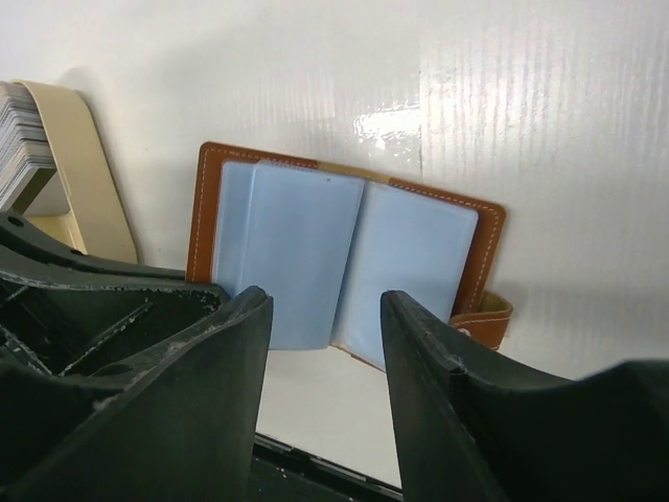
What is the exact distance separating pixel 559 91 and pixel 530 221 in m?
0.055

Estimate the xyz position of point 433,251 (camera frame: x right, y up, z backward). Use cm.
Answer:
(4.7, -0.2, -19.2)

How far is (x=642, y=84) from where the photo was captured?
0.508ft

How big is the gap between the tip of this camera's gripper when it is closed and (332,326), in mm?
82

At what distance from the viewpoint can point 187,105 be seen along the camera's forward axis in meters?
0.282

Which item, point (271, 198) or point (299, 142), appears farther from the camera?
point (299, 142)

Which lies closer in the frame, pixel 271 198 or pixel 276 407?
pixel 271 198

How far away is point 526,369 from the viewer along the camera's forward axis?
76 mm

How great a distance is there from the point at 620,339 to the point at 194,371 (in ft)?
0.581

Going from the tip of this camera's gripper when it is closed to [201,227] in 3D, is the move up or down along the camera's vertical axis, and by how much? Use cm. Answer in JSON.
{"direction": "up", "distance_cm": 2.9}

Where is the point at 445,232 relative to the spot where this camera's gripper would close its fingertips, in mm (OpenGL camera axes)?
(55, 26, -39)

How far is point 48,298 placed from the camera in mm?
179

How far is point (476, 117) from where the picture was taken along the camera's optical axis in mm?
188

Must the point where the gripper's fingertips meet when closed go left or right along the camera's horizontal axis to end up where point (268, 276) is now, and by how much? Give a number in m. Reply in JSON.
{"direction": "left", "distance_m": 0.029}

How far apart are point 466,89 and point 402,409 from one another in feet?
0.480

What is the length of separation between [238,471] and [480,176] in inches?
6.15

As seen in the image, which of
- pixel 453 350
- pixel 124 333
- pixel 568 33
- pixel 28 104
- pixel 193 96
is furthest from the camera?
pixel 28 104

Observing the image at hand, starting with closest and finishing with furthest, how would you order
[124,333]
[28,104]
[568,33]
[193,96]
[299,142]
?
1. [568,33]
2. [124,333]
3. [299,142]
4. [193,96]
5. [28,104]

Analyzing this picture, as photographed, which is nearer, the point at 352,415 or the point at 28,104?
the point at 352,415

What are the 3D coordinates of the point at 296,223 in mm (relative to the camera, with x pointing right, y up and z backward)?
(-17, 12, -199)

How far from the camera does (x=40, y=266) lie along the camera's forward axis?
0.593 ft

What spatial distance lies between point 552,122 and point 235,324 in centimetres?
15.4

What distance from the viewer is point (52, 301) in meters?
0.179

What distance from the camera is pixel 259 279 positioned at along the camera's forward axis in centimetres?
20.4

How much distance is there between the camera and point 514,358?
0.196m

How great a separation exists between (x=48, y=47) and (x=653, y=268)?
465mm

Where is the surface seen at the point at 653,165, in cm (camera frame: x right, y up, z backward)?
(12.5, 3.2, -15.7)
